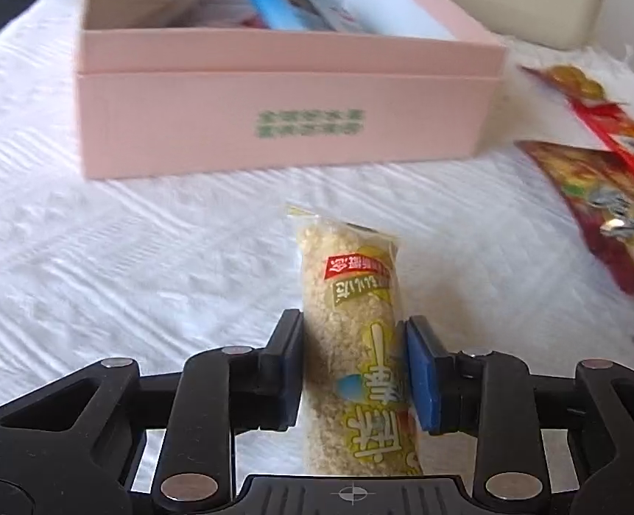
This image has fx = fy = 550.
between point (447, 282) and point (12, 80) which is further from camera
Answer:
Point (12, 80)
Give me the depth of point (32, 110). I need it in metres.
Answer:
0.245 m
Along the viewing direction, how far away is point (233, 140)? I need it in metres.
Answer:
0.229 m
In this picture, how far from the camera is point (457, 279)? I need it in metres.
Answer:
0.222 m
